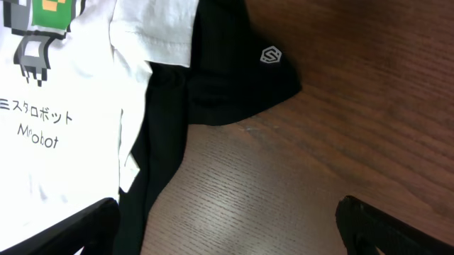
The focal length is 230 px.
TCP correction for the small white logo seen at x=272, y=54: right: 39 mm / up: 41 mm
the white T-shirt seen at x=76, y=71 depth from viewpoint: 218 mm
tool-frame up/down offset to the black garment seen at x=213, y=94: up: 7 mm
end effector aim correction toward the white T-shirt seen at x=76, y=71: left: 145 mm / up: 24 mm
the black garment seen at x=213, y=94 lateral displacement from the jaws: left: 13 mm
